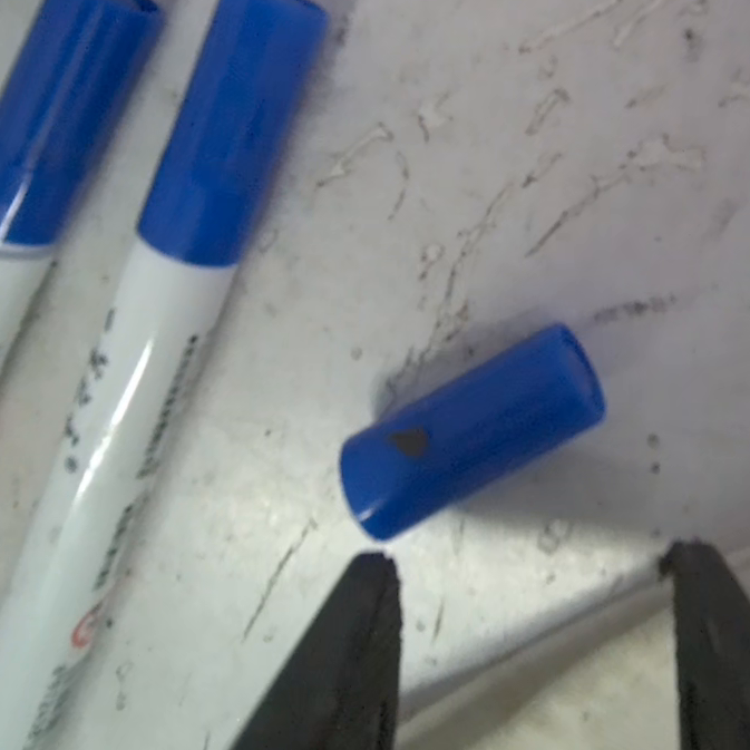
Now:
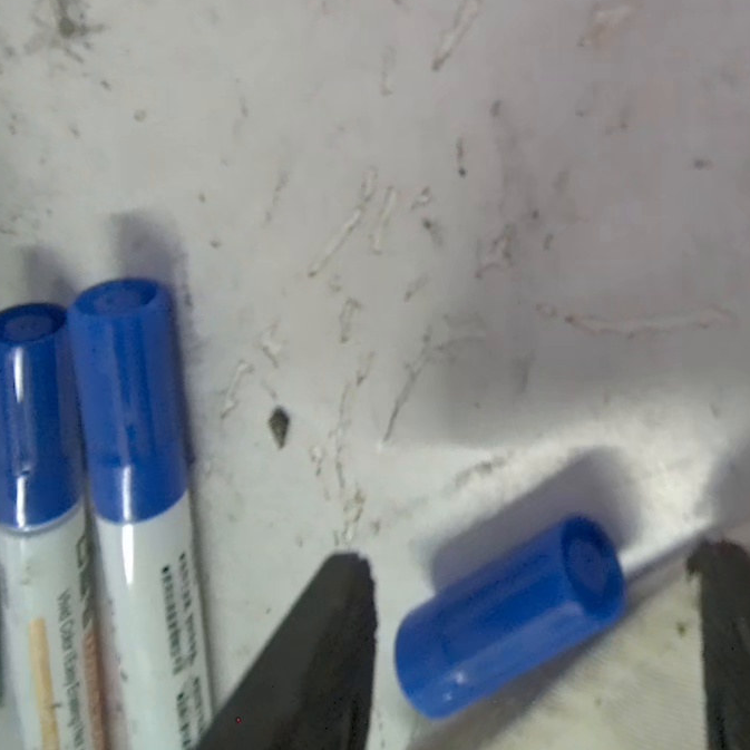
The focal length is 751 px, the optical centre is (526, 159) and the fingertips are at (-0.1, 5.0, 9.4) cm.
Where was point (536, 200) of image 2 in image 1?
out of view
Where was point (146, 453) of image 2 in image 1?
[235, 189]
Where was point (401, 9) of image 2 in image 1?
out of view
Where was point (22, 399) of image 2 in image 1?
[86, 75]
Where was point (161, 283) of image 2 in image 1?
[318, 5]
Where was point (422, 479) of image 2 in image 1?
[554, 307]
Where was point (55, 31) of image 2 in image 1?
out of view
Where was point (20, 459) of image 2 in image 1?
[41, 149]
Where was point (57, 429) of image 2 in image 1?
[88, 133]
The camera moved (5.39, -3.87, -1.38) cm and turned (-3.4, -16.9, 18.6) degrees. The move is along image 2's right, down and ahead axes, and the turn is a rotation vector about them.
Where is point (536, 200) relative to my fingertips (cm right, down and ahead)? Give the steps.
In image 1: out of view, so can't triangulate
Depth ≈ 9.3 cm
Right of the camera = (x − centre x) × depth ÷ focal length = (536 − 526) × 9.3 ÷ 751 = 0.1 cm
Down from the camera = (y − centre y) × depth ÷ focal length = (200 − 159) × 9.3 ÷ 751 = 0.5 cm
From the fingertips = (right, down, depth) − fingertips = (0.1, 0.5, 9.3) − (-0.1, 5.0, 9.4) = (0.2, -4.5, -0.1) cm
Between the fingers? no
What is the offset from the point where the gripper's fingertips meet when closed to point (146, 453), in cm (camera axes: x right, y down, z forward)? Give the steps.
In image 1: (235, 189)
Lens distortion: small
With the camera's turn undone = (235, 189) rotated by (3.4, 16.9, -18.6) degrees = (483, 195)
Shift in x = 483 − 146 = 337 px
Pixels from centre = 483 − 526 = -43 px
Depth = (focal length × move right − pixels from centre × move ahead) ÷ shift = (751 × 5.39 − (-43) × (-1.38)) ÷ 337 = (4047.89 − 59.34) ÷ 337 = 3988.55 ÷ 337 = 11.8 cm
Right of the camera ≈ -6.0 cm
Down from the camera ≈ 4.3 cm
From the fingertips = (right, down, depth) − fingertips = (-6.0, 4.3, 11.8) − (-0.1, 5.0, 9.4) = (-5.9, -0.7, 2.4) cm
Between the fingers? no
